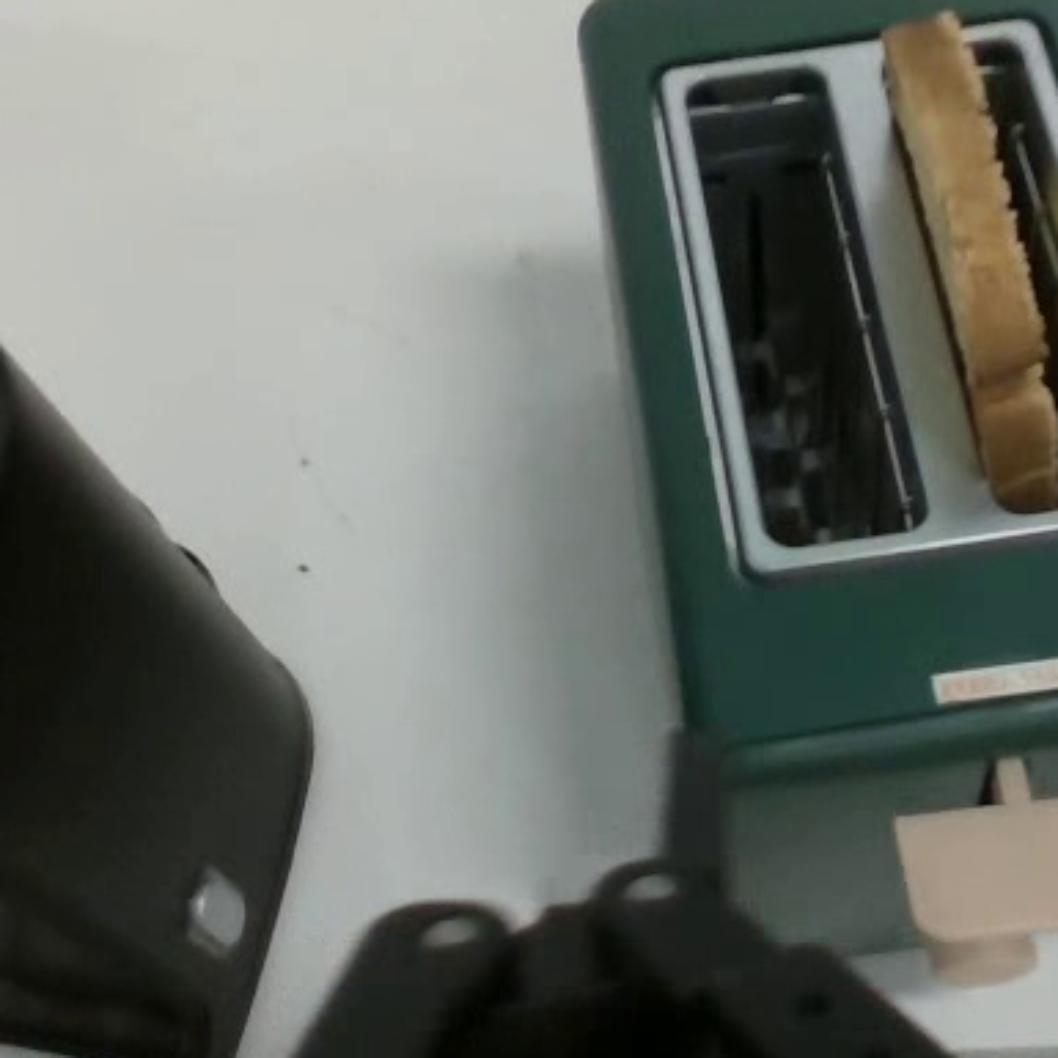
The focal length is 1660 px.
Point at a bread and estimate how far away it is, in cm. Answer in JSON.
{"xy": [968, 237], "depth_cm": 31.8}
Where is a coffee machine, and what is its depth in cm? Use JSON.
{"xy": [34, 759], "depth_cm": 33.8}
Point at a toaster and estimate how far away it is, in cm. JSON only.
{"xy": [996, 633], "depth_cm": 32.5}
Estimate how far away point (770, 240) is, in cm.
45.2
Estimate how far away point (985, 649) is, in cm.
32.4
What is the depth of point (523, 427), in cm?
54.2
